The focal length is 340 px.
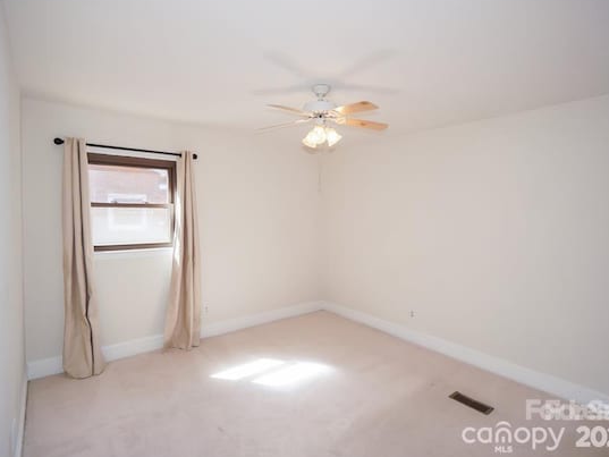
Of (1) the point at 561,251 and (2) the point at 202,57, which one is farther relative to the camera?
(1) the point at 561,251

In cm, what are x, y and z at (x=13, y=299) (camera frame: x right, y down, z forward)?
(-174, 43, 201)

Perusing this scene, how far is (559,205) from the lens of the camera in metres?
2.95

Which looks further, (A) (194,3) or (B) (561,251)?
(B) (561,251)

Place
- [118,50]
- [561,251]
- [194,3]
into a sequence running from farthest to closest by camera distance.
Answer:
1. [561,251]
2. [118,50]
3. [194,3]

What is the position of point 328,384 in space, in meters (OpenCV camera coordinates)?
(0.21, 1.41, 3.07)

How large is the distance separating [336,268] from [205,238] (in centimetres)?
202

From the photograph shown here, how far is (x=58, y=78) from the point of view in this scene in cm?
248

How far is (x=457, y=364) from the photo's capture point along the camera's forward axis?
11.5 ft

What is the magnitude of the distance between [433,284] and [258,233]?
2.27m

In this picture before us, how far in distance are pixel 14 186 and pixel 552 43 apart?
3400 mm

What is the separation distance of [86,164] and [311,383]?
291cm

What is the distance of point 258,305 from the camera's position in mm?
4593

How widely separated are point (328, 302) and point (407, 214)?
76.6 inches

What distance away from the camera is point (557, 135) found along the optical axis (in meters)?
2.93

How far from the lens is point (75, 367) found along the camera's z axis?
10.2 feet

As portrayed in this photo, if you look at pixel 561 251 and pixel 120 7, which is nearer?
pixel 120 7

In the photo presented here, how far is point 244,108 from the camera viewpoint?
3154 mm

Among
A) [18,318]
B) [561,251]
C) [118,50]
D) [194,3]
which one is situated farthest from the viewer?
[561,251]

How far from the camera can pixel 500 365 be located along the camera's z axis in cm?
332

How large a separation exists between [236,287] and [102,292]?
1.52 meters

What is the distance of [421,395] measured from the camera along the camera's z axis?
2919mm

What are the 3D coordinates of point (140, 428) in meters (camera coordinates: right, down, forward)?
(-1.19, 1.44, 2.44)
